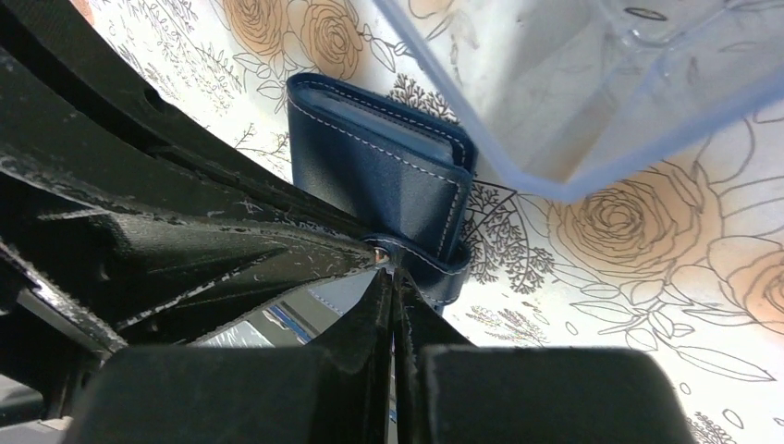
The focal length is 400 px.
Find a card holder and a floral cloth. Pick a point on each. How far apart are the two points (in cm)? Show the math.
Card holder: pixel (382, 159), depth: about 12.5 cm
Floral cloth: pixel (641, 268), depth: about 10.8 cm
Gap in the image plane: about 7.8 cm
Depth gap = 12.5 - 10.8 = 1.7 cm
Total distance = sqrt(gap in the image plane^2 + depth gap^2) = sqrt(7.8^2 + 1.7^2) = 8.0 cm
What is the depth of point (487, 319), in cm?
15.8
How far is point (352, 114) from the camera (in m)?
0.130
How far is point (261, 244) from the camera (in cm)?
11.7
